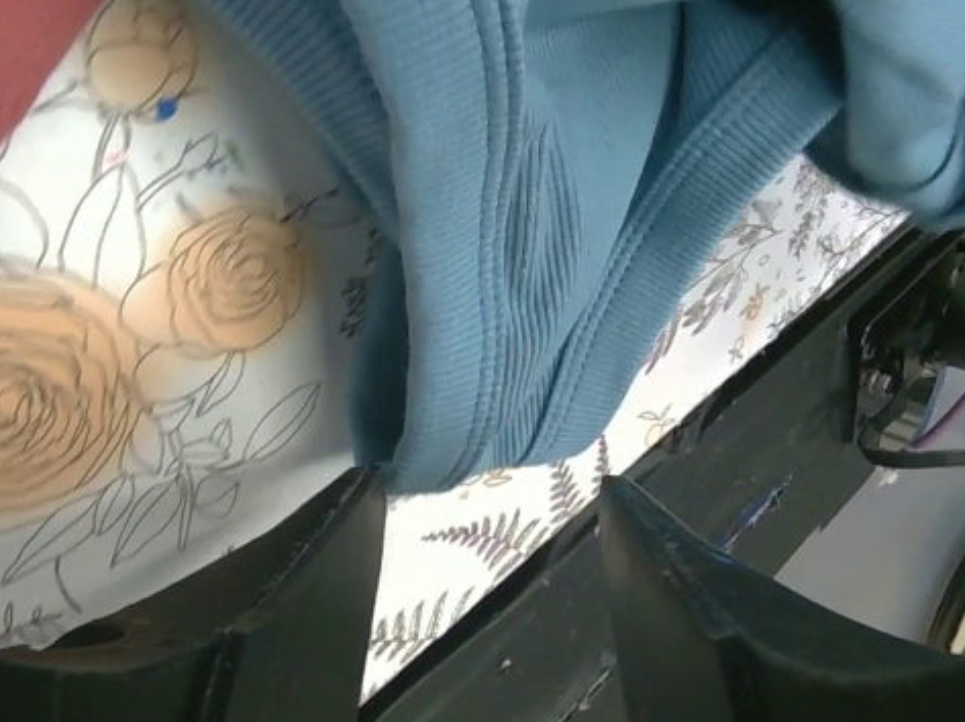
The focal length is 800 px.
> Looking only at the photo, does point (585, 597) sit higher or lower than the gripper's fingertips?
lower
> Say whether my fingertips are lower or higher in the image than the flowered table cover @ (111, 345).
lower
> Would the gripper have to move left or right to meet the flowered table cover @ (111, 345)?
left
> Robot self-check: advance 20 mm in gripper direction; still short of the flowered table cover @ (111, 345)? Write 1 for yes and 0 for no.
0
